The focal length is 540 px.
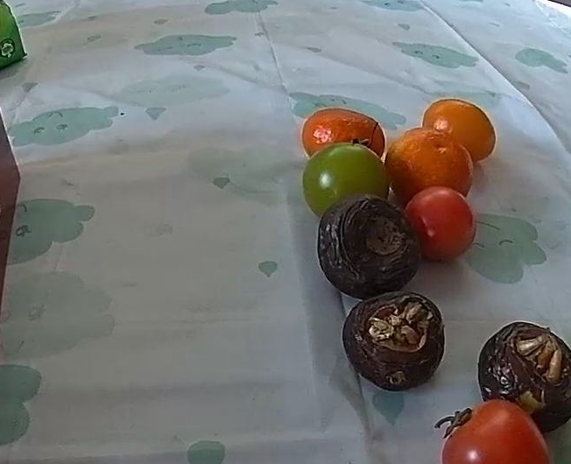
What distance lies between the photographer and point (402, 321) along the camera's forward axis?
0.173 meters

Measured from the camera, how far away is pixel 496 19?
0.522m

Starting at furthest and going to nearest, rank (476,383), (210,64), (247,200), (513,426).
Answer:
(210,64) > (247,200) > (476,383) > (513,426)

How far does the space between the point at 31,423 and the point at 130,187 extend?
128mm

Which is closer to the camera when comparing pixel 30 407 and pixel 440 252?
pixel 30 407

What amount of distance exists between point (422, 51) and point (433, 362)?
31.4 centimetres

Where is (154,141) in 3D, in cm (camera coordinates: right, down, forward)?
(-6.9, -5.1, 28.5)

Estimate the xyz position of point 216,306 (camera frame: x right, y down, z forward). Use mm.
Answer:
(-26, 28, 200)

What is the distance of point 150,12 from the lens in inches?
17.86

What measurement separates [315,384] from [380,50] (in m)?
0.306

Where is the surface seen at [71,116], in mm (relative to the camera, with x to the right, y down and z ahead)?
(-126, -76, 308)

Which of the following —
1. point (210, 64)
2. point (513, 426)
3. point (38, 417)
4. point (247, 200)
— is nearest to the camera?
point (513, 426)

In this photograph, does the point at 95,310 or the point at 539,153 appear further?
the point at 539,153

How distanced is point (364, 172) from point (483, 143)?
9.7 cm

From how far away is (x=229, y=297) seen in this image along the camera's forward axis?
0.204 meters

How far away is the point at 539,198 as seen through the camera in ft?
0.899

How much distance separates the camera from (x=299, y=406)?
17.0cm

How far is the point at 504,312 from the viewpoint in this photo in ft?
0.686

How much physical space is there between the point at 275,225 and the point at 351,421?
9.8cm

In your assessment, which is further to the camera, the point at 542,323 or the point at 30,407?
the point at 542,323

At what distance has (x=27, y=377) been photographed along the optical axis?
0.172 m

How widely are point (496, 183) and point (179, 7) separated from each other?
1.079 feet

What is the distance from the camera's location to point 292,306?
0.663ft
